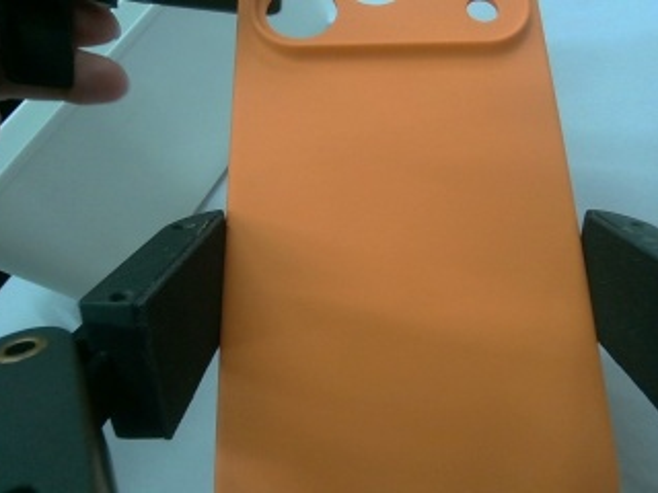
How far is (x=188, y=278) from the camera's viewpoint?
77 millimetres

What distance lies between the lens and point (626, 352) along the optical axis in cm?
7.5

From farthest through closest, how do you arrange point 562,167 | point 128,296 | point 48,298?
point 48,298
point 562,167
point 128,296

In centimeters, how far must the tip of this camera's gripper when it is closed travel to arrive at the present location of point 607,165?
9.5

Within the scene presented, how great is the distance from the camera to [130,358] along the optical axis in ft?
0.222

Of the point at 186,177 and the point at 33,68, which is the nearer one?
the point at 33,68

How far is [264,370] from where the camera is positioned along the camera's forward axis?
3.39 inches

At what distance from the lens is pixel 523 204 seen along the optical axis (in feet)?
0.285

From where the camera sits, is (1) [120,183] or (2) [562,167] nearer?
(2) [562,167]

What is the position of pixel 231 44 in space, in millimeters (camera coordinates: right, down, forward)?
(-60, -126, 284)

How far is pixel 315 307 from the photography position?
8.8 centimetres

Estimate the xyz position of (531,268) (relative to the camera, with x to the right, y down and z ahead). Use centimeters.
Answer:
(4.0, 0.4, 8.4)

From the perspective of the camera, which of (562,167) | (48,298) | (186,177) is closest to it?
(562,167)

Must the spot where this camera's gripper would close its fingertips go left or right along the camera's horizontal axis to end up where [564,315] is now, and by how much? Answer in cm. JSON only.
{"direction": "right", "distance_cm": 2.5}

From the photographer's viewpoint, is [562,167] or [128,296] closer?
[128,296]

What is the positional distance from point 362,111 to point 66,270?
0.216 meters

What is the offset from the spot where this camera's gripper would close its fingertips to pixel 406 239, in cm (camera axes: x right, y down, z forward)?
(-0.4, -0.8, -2.3)

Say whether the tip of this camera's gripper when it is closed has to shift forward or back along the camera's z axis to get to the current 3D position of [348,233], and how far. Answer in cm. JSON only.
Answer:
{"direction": "back", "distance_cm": 2.1}

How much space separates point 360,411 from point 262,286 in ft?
0.100

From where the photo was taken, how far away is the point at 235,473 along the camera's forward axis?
82 mm

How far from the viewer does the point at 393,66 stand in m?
0.097

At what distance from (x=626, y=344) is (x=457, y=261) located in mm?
33

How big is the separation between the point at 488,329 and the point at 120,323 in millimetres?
62

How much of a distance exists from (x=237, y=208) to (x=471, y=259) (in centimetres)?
4.9

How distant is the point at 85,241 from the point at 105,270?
2.0 cm

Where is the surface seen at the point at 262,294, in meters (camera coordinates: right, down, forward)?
(-0.013, 0.010, 0.090)

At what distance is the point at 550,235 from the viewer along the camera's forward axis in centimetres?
8.5
